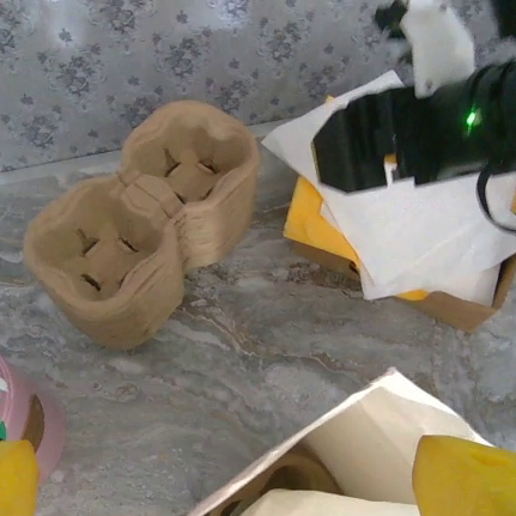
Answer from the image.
Q: If you cut out the brown cardboard cup carrier and the pink cup and pasted them in a row reversing their left-to-right order, which would be leftmost, the pink cup or the brown cardboard cup carrier?
A: The brown cardboard cup carrier
Q: If a caption for this image read 'the brown cardboard cup carrier is on the left, the pink cup is on the right', would the caption contain an error?
A: Yes
Q: Suppose the image is mirrored top-to-bottom; is the brown cardboard cup carrier then positioned lower in it than the pink cup?
A: Yes
